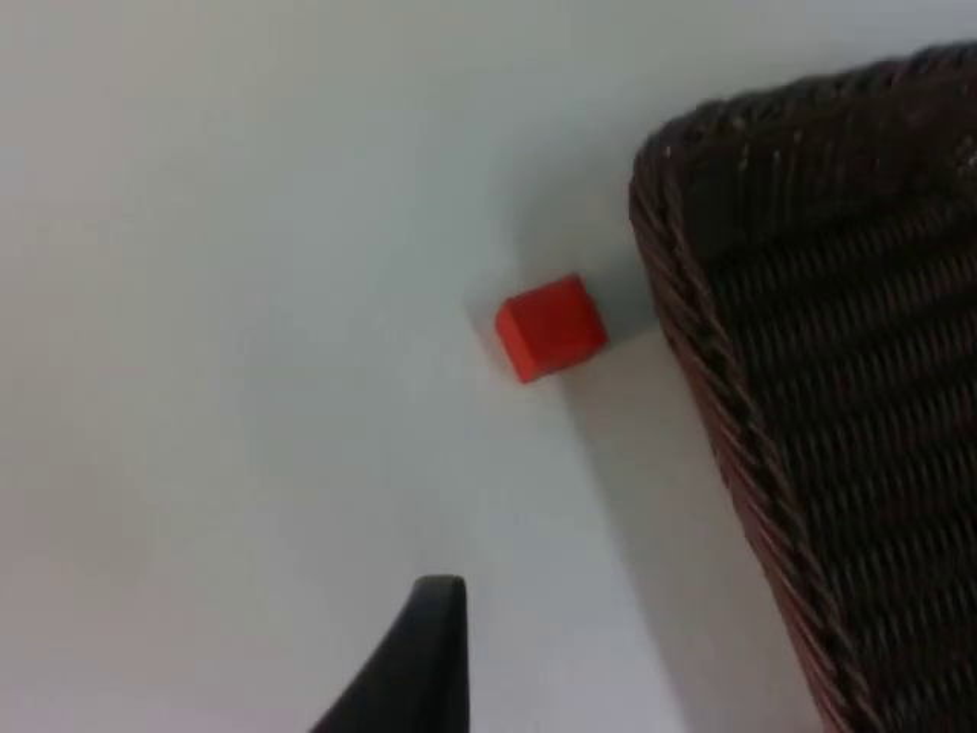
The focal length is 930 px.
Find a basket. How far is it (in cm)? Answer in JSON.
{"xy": [825, 384], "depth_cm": 34.9}
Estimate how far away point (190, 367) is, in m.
0.34
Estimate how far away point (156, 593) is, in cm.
31.4
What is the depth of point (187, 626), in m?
0.31
